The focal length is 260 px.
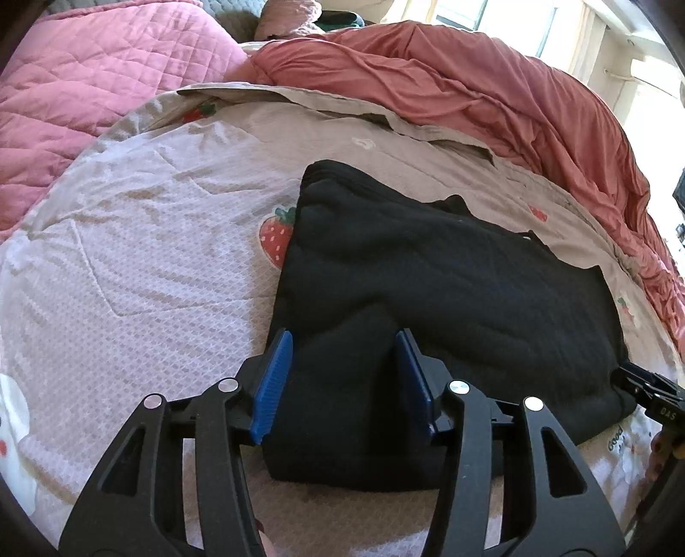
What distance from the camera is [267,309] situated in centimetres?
14.5

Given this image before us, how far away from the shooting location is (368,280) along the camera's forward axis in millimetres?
142

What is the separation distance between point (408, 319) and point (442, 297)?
0.027 m

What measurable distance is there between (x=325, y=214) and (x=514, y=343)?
0.475ft

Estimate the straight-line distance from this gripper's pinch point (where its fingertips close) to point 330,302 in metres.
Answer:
0.021

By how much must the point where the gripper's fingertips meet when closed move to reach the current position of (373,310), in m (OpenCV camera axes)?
(0.016, -0.016, 0.000)

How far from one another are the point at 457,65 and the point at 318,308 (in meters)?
0.615

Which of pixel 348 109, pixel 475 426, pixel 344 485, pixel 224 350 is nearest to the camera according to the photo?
pixel 475 426

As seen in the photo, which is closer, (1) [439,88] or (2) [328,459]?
(2) [328,459]

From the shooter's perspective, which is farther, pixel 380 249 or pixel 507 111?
pixel 507 111

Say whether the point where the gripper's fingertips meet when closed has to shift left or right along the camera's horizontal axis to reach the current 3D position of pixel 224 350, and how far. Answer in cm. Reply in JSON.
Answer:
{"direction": "left", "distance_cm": 5.9}

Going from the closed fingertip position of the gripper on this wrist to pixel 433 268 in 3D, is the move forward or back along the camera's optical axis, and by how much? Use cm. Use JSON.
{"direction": "forward", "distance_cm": 2.7}

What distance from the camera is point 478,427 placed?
0.055 meters

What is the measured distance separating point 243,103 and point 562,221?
2.027ft

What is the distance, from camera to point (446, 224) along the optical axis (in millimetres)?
188

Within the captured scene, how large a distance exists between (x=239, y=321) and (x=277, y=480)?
0.277 feet

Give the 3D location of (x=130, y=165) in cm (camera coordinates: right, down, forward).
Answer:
(-22.8, -11.7, 19.8)

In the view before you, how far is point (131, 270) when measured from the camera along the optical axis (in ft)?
0.432

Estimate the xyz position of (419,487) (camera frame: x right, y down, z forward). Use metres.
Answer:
(0.033, 0.091, 0.081)

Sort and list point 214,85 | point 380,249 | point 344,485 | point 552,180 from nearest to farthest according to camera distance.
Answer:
point 344,485 < point 380,249 < point 214,85 < point 552,180

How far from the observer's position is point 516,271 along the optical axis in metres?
0.179

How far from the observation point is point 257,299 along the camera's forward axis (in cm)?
14.7

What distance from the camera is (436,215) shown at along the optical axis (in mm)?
195

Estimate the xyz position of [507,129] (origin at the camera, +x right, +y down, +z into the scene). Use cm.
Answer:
(38.2, -33.3, 45.3)

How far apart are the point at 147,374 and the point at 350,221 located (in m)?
0.150

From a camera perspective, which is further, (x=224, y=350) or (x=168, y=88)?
(x=168, y=88)

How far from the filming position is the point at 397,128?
425 millimetres
